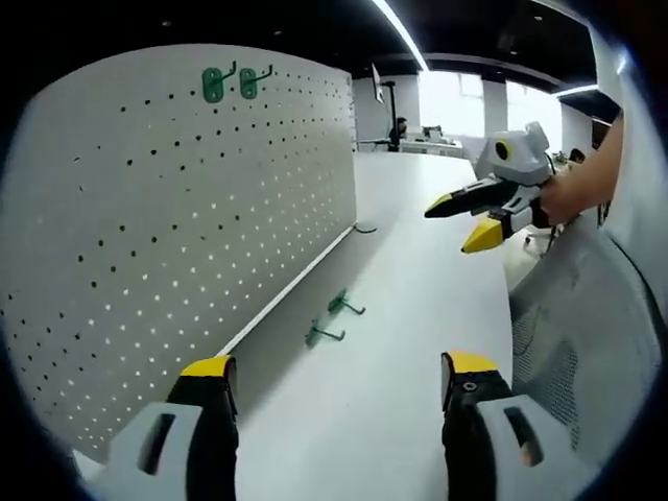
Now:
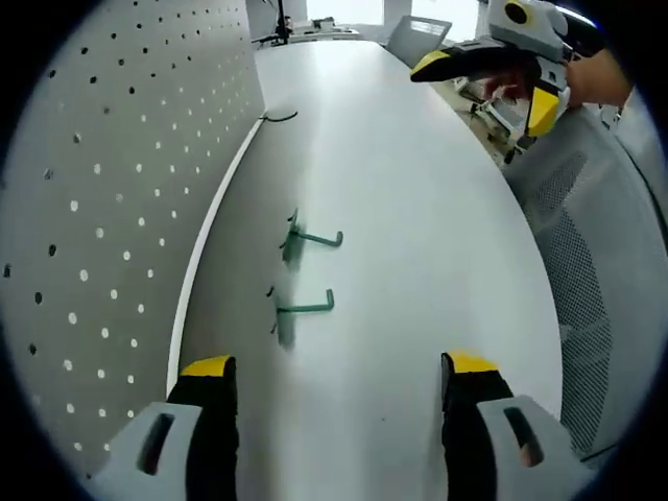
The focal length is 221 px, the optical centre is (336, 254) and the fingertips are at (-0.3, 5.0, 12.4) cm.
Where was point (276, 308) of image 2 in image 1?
[313, 328]
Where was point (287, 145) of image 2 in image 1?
[358, 254]
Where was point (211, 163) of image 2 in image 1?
[291, 251]
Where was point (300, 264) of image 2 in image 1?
[336, 315]
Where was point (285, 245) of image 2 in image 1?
[332, 304]
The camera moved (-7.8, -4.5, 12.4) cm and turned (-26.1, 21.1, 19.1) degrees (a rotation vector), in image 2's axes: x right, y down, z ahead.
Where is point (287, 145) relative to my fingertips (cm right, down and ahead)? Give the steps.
Same point in image 1: (358, 254)
Lens distortion: too large to triangulate
Depth by eye ≈ 25.3 cm
Right of the camera ≈ -6.3 cm
Down from the camera ≈ -13.9 cm
Offset = (right, down, depth) − fingertips = (-6.3, -13.9, 25.3) − (-0.3, 5.0, 12.4) = (-6.0, -18.9, 12.9) cm
Between the fingers? no
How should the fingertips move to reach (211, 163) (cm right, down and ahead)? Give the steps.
Same point in image 1: (291, 251)
Lens distortion: too large to triangulate
Depth by eye ≈ 18.5 cm
Right of the camera ≈ -12.7 cm
Down from the camera ≈ -9.3 cm
Offset = (right, down, depth) − fingertips = (-12.7, -9.3, 18.5) − (-0.3, 5.0, 12.4) = (-12.4, -14.3, 6.1) cm
Between the fingers? no
